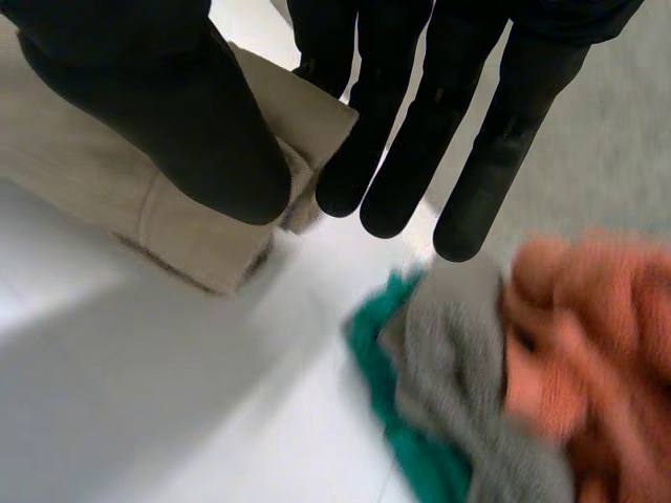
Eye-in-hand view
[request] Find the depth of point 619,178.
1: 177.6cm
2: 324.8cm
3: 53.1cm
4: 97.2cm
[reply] 3
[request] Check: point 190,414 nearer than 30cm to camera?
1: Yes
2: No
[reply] 1
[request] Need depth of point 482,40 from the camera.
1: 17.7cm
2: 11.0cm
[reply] 2
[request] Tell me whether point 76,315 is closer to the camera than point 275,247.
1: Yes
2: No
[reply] 1
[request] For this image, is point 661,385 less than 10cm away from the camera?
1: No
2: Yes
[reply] 1
